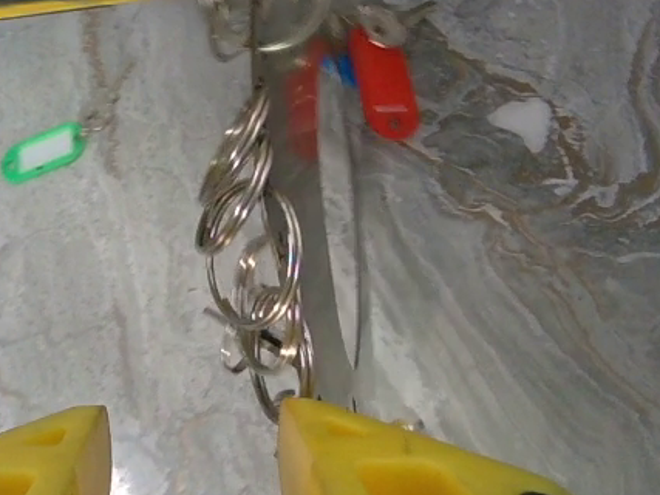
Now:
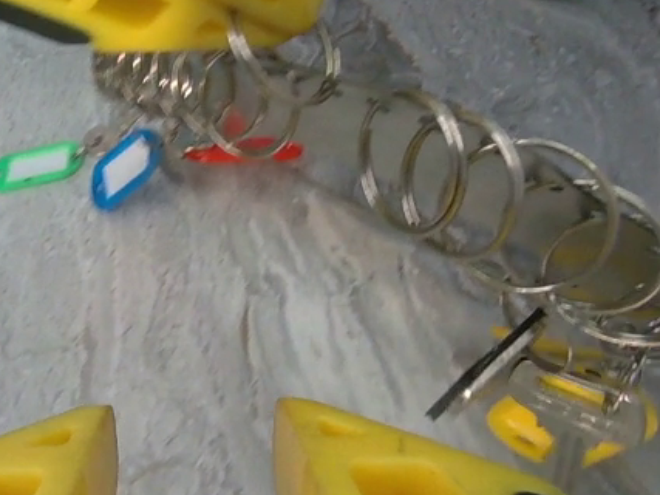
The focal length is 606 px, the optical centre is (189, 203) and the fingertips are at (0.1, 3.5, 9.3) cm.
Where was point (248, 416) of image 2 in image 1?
[271, 362]
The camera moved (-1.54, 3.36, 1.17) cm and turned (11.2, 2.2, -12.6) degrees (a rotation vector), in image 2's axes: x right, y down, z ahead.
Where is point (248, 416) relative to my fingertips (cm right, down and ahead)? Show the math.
In image 1: (271, 362)
Lens distortion: small
With the camera's turn undone = (271, 362) rotated by (-11.2, -2.2, 12.6) degrees = (200, 509)
Parallax in y = 509 - 416 = 93 px
Pixels from centre = 509 - 203 = 306 px
Depth = (focal length * move down - pixels from centre * move ahead) / parallax = (606 * 3.36 - 306 * 1.17) / 93 = (2036.16 - 358.02) / 93 = 1678.14 / 93 = 18.0 cm
Right of the camera = (x - centre x) * depth / focal length = (248 - 189) * 18.0 / 606 = 1.8 cm
Down from the camera = (y - centre y) * depth / focal length = (416 - 203) * 18.0 / 606 = 6.3 cm
From the fingertips = (right, down, depth) - fingertips = (1.8, 6.3, 18.0) - (0.1, 3.5, 9.3) = (1.7, 2.8, 8.7) cm
Between the fingers? no
